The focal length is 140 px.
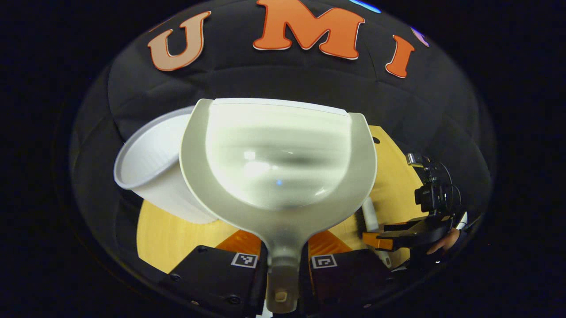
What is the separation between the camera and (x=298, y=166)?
152mm

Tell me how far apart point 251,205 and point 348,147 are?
0.13 m

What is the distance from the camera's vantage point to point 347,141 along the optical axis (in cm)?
15.8

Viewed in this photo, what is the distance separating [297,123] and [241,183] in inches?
3.84

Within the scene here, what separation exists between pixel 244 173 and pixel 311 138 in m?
0.09

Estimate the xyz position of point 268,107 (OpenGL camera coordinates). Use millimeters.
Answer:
(-16, 70, -149)

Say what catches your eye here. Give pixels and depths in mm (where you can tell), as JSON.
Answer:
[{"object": "desk", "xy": [168, 234]}, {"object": "dustpan", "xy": [278, 163], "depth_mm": 151}, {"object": "white bin", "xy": [147, 170]}]

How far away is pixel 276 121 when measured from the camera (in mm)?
152

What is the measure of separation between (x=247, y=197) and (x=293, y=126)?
0.10 meters

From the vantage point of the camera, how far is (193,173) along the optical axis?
0.361 ft

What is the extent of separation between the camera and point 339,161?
6.08 inches

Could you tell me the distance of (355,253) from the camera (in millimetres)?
61

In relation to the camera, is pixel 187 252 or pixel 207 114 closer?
pixel 207 114

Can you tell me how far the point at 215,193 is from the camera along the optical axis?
120 mm

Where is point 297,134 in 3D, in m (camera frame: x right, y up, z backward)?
(0.016, 0.035, -0.155)

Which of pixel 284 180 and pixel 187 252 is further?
pixel 187 252

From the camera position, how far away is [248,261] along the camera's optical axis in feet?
0.19
